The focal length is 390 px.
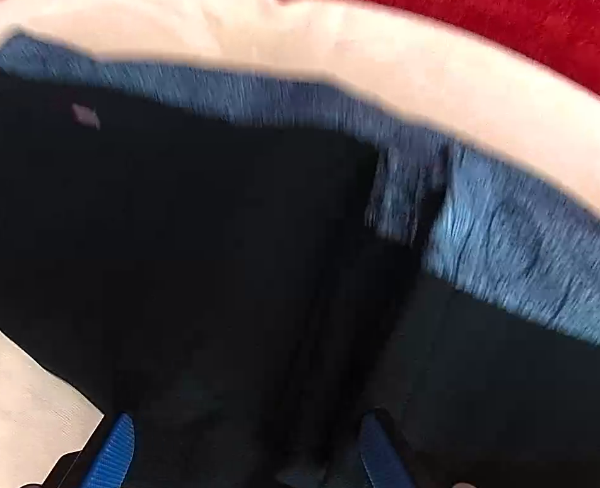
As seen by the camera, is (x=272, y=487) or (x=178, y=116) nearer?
(x=272, y=487)

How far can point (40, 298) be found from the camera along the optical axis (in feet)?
0.58

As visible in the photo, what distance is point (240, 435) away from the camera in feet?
0.47

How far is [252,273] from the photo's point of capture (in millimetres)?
165

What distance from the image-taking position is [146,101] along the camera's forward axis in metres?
0.21

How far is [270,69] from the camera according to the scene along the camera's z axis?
0.25 metres

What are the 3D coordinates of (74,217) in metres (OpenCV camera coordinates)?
(-0.122, -0.019, 0.189)

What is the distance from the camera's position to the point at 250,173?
0.18m

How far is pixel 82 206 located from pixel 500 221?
0.687 ft

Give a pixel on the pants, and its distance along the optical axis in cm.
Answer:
(190,263), 17.1 cm

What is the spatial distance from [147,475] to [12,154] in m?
0.22

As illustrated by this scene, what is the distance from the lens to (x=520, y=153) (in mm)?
209

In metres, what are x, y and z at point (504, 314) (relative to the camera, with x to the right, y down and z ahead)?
(0.089, 0.026, 0.150)

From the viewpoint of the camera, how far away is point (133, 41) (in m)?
0.27

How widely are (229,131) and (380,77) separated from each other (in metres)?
0.11

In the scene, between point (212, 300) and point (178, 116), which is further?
point (178, 116)

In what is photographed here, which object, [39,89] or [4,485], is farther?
[39,89]

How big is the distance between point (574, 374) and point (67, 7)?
0.47m

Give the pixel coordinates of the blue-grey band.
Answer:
[569,263]
